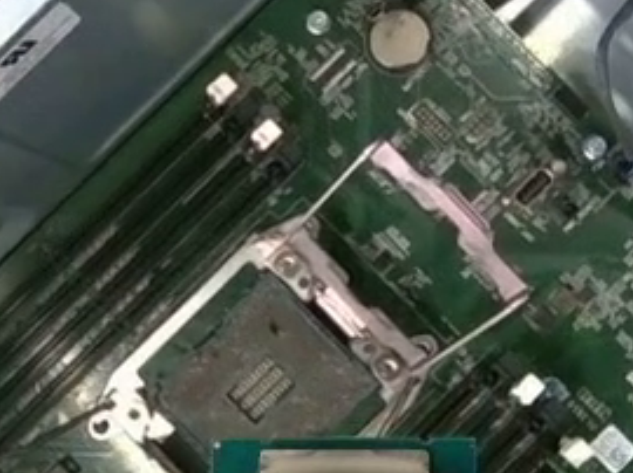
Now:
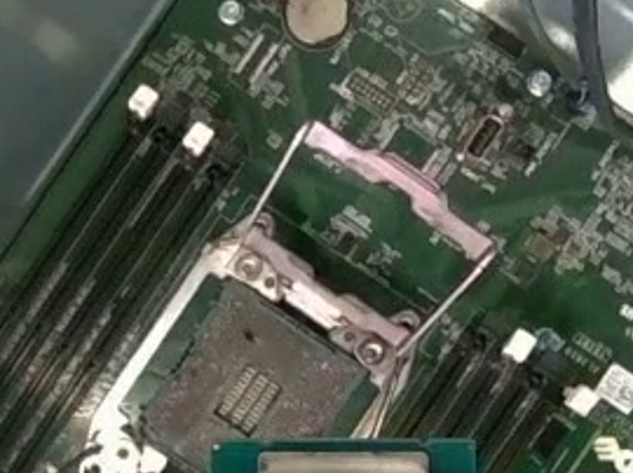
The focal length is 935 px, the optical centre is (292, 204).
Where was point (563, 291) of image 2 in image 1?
[577, 347]
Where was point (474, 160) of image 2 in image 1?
[519, 207]
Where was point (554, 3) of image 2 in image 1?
[621, 75]
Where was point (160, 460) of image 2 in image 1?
[167, 428]
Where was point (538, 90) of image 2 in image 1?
[591, 153]
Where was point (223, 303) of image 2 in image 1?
[257, 293]
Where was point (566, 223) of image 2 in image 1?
[592, 284]
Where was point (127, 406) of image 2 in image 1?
[146, 371]
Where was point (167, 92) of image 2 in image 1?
[244, 85]
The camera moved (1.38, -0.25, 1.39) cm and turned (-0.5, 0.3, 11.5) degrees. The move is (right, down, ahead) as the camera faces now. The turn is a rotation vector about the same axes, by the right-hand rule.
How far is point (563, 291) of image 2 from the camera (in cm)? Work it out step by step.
Match in image 1: (577, 347)
Lens distortion: small
Corrected for the turn = (577, 347) rotated by (0.5, -0.3, -11.5) degrees = (593, 279)
Parallax in x = 593 − 563 = 30 px
Pixels from centre = 593 − 292 = 301 px
Depth = (focal length × move right − pixels from centre × move ahead) ÷ parallax = (935 × 1.38 − 301 × 1.39) ÷ 30 = (1290.3 − 418.39) ÷ 30 = 871.91 ÷ 30 = 29.1 cm
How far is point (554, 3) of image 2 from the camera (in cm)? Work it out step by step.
Match in image 1: (621, 75)
Lens distortion: small
Corrected for the turn = (621, 75) rotated by (0.5, -0.3, -11.5) degrees = (583, 4)
Parallax in x = 583 − 554 = 29 px
Pixels from centre = 583 − 292 = 291 px
Depth = (focal length × move right − pixels from centre × move ahead) ÷ parallax = (935 × 1.38 − 291 × 1.39) ÷ 29 = (1290.3 − 404.49) ÷ 29 = 885.81 ÷ 29 = 30.5 cm
